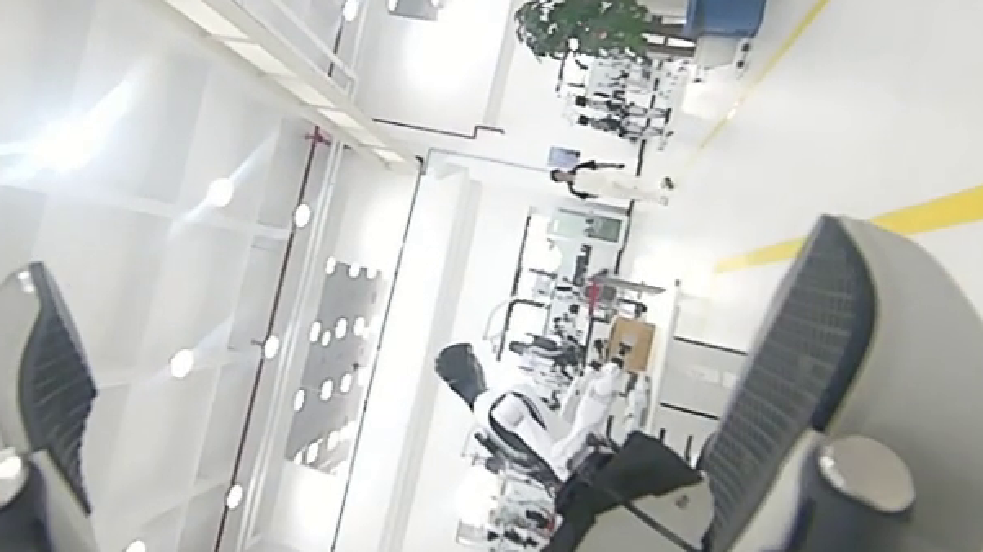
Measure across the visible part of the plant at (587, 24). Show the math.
Actual size ~ 105.6 cm
Opposite edges: (516, 29), (648, 20)
Apparent size = sqrt((648 - 516)**2 + (29 - 20)**2) = 132 px
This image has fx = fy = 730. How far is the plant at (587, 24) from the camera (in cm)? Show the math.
Depth = focal length * actual size / apparent size = 730 * 105.6 / 132 = 584.0 cm
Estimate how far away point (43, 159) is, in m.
5.53
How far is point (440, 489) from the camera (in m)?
7.78
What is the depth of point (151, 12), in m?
6.30
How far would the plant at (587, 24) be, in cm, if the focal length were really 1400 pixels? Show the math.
Depth = focal length * actual size / apparent size = 1400 * 105.6 / 132 = 1120.0 cm
